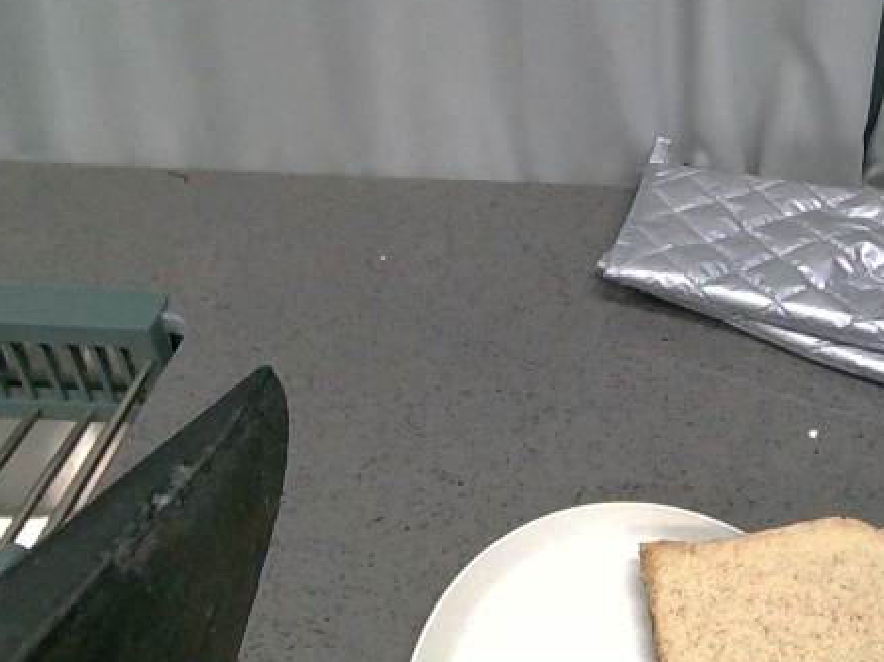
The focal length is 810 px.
Please report the distance between the fingertips and the bread.
A: 30.0 centimetres
B: 107.6 centimetres
C: 56.8 centimetres
Answer: A: 30.0 centimetres
